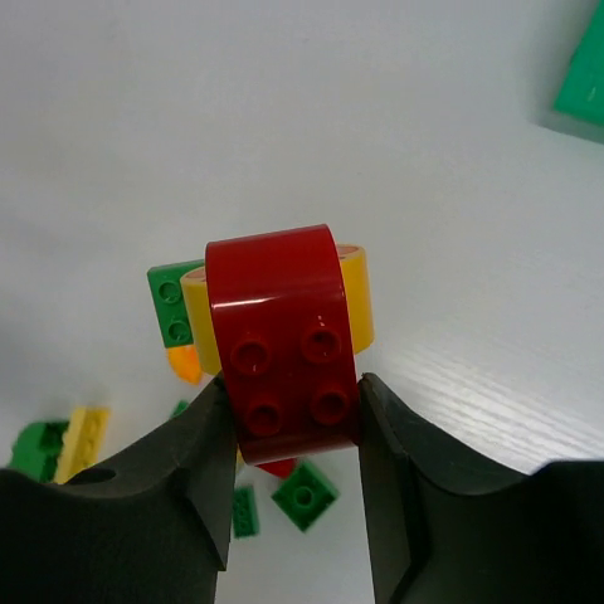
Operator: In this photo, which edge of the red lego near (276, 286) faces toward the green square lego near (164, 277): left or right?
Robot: left
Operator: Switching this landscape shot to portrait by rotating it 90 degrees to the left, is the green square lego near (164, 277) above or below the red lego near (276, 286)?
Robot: below
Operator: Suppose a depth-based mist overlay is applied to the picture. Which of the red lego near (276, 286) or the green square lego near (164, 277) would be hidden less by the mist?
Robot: the red lego
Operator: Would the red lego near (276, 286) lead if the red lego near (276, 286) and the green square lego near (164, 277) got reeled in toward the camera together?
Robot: yes
